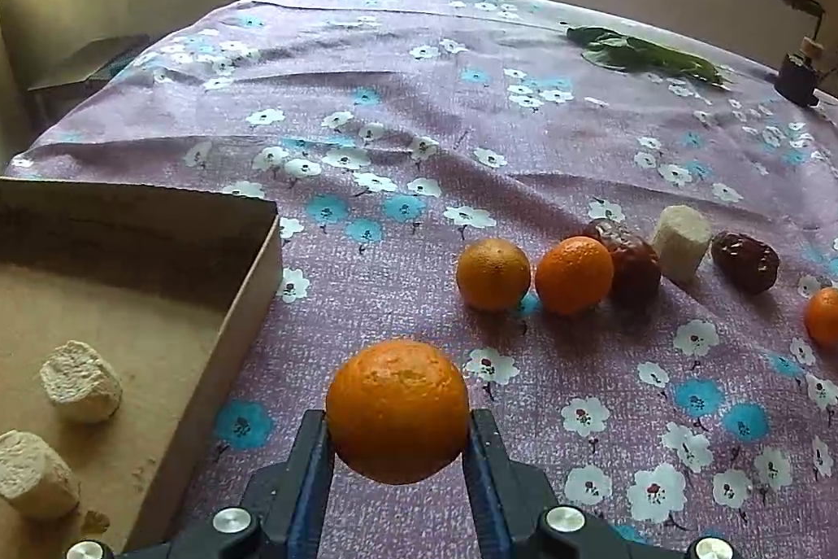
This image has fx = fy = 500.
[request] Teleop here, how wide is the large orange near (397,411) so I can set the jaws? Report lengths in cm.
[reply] Somewhere near 3.2 centimeters.
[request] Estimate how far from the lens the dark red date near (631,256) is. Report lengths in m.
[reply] 0.211 meters.
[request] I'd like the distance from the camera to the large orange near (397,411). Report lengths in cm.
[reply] The large orange near (397,411) sits about 10.5 centimeters away.
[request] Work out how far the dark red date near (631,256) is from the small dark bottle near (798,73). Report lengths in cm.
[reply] 54.9 centimeters or so.
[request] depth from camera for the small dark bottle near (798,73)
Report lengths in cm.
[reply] Roughly 44.8 centimeters.
